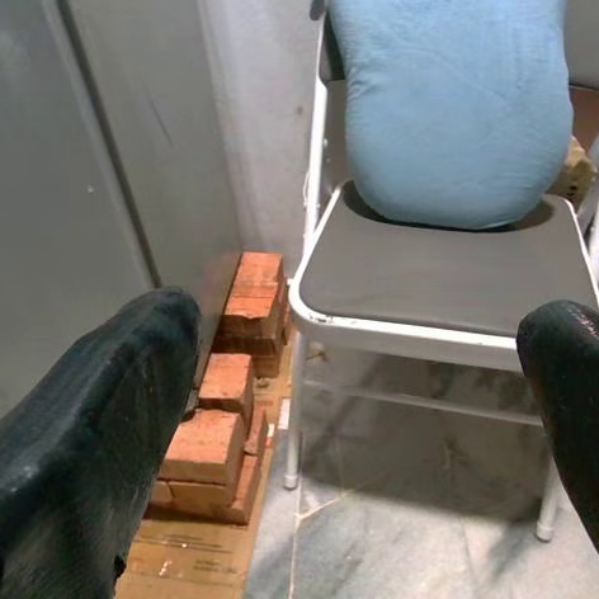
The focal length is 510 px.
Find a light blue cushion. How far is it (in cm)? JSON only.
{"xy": [460, 107], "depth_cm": 68.2}
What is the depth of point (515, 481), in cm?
87.8
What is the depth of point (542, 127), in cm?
66.8
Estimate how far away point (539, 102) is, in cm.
66.0
